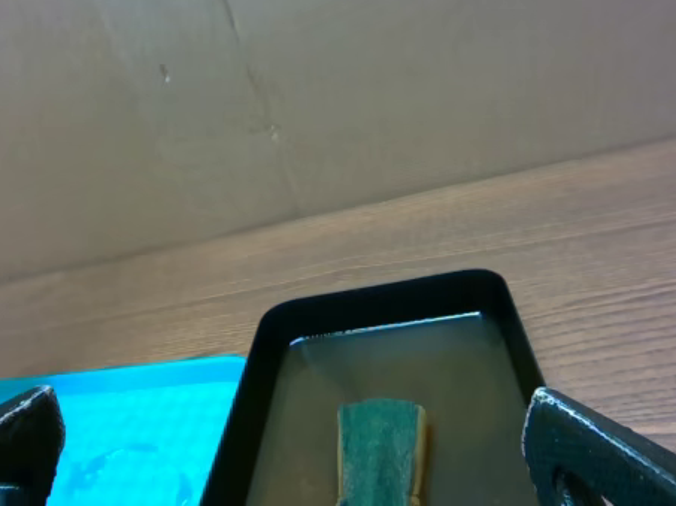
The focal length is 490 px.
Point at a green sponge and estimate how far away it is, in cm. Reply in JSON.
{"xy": [382, 424], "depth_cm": 27.3}
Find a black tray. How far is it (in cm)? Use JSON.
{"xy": [466, 291], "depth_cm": 36.4}
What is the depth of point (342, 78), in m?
0.561
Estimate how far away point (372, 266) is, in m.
0.489
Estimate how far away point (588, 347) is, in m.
0.317
